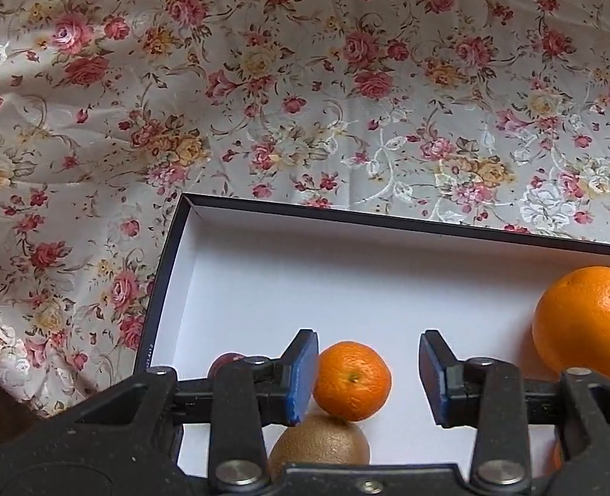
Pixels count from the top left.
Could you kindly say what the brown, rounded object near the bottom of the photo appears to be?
It appears to be a kiwi fruit.
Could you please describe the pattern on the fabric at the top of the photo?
It has a floral pattern of pink, red and yellowish flowers on a pale background.
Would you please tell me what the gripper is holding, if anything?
Nothing; its jaws are open.
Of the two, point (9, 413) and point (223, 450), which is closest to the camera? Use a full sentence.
Between point (9, 413) and point (223, 450), the one that comes first in depth is point (223, 450).
